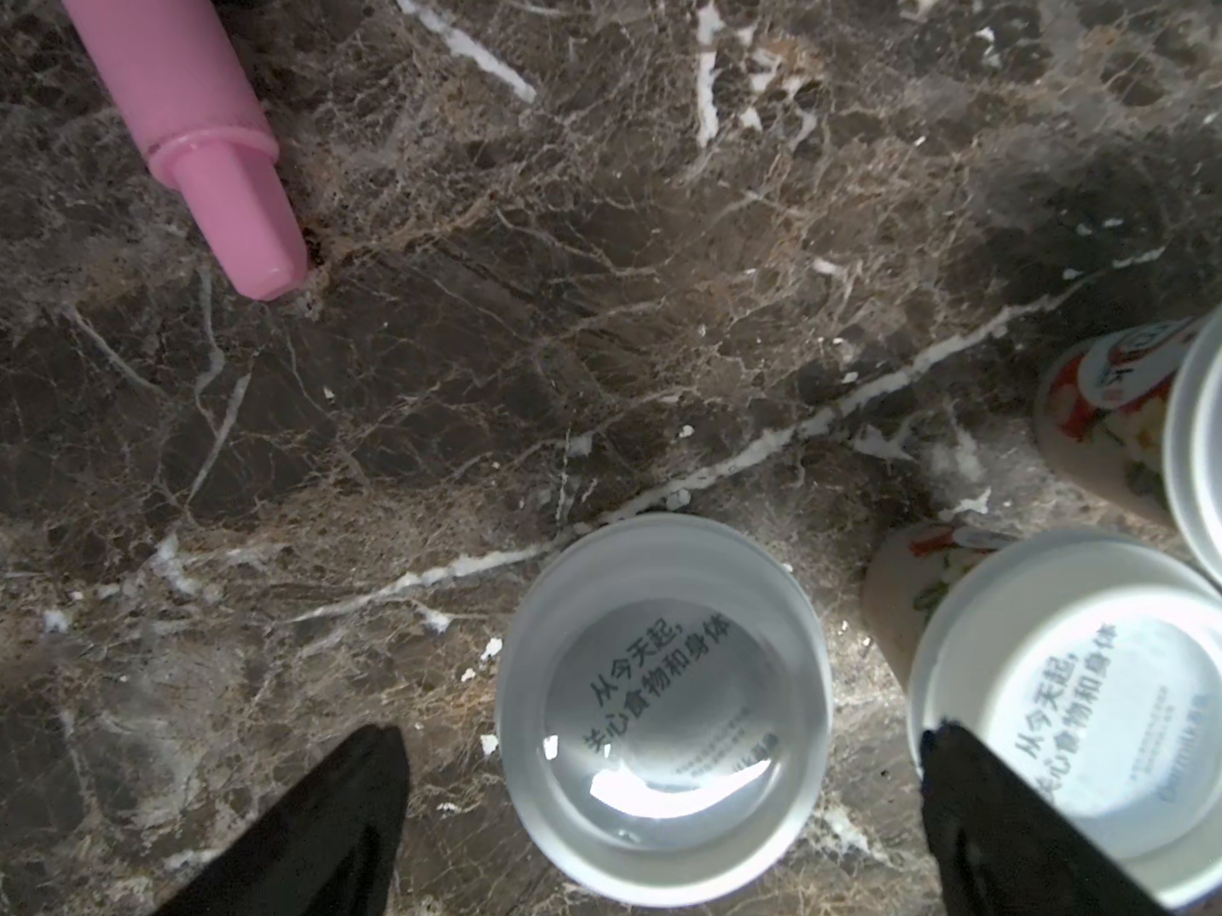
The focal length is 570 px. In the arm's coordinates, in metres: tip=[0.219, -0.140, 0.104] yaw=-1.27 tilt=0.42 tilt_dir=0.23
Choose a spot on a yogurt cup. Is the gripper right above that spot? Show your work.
Yogurt cup: at (662, 701)
Where the gripper would land: (659, 688)
Offset right in the picture ≈ 0.000 m
Offset up in the picture ≈ -0.002 m
Picture right, in the arm's axes = (cos(yaw), sin(yaw)) = (cos(-1.27), sin(-1.27)) = (0.296, -0.955)
Picture up, in the arm's axes = (-sin(yaw), cos(yaw)) = (0.955, 0.296)
Move = offset right · picture right + offset up · picture up = 0.000 · (0.296, -0.955) + (-0.002) · (0.955, 0.296) = (-0.002, -0.001) m
Goal = tip + move = (0.219, -0.140) + (-0.002, -0.001) = (0.217, -0.141) m
Distance to move = √((-0.002)² + (-0.001)²) = 0.002 m
Lined up (within 0.02 m)? 0.002 < 0.02, so yes
